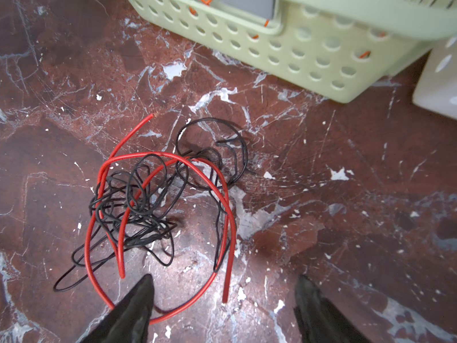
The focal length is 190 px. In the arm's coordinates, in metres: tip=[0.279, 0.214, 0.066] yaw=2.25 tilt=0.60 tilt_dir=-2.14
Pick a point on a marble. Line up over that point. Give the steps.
Marble: at (374, 211)
Spot straight below the gripper: (233, 254)
Error right in the image ~ 0.098 m
Error up in the image ~ 0.029 m
Image right, in the arm's axes = (cos(yaw), sin(yaw)) = (cos(2.25), sin(2.25)) = (-0.628, 0.778)
Image up, in the arm's axes = (-sin(yaw), cos(yaw)) = (-0.778, -0.628)
Move = error right * image right + error up * image up = 0.098 * (-0.628, 0.778) + 0.029 * (-0.778, -0.628) = (-0.084, 0.058) m
New position = tip + move = (0.279, 0.214) + (-0.084, 0.058) = (0.195, 0.272) m
Length of the move = sqrt((-0.084)**2 + 0.058**2) = 0.102 m
Lined up before the move (within 0.02 m)? 0.102 >= 0.02, so no
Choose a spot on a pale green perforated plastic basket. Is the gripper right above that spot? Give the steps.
Pale green perforated plastic basket: at (329, 53)
Spot straight below the gripper: (233, 254)
Error right in the image ~ 0.058 m
Error up in the image ~ 0.109 m
Image right, in the arm's axes = (cos(yaw), sin(yaw)) = (cos(2.25), sin(2.25)) = (-0.628, 0.778)
Image up, in the arm's axes = (-sin(yaw), cos(yaw)) = (-0.778, -0.628)
Move = error right * image right + error up * image up = 0.058 * (-0.628, 0.778) + 0.109 * (-0.778, -0.628) = (-0.121, -0.023) m
New position = tip + move = (0.279, 0.214) + (-0.121, -0.023) = (0.158, 0.191) m
Length of the move = sqrt((-0.121)**2 + (-0.023)**2) = 0.123 m
Lined up (within 0.02 m)? 0.123 >= 0.02, so no
